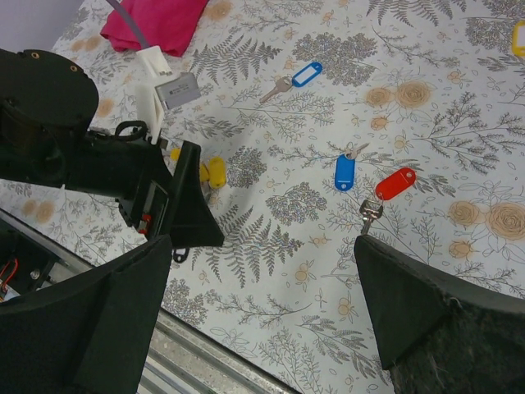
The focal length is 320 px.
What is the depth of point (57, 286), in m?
0.087
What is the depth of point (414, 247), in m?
0.339
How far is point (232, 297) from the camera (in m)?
0.380
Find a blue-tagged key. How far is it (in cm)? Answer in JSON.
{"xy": [312, 70], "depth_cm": 45.2}
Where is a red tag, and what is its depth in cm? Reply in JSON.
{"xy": [402, 180], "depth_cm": 36.0}
